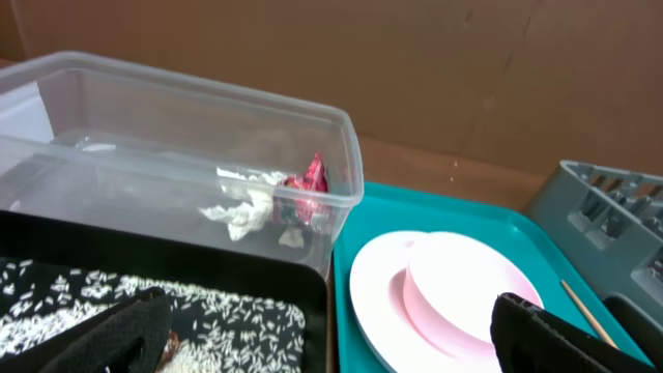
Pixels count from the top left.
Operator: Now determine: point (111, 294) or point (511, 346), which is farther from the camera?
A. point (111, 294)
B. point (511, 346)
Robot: A
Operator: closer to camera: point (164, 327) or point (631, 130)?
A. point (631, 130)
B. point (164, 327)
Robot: B
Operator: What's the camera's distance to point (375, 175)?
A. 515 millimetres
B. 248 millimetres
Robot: A
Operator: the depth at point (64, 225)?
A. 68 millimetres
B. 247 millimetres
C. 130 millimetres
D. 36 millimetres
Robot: B
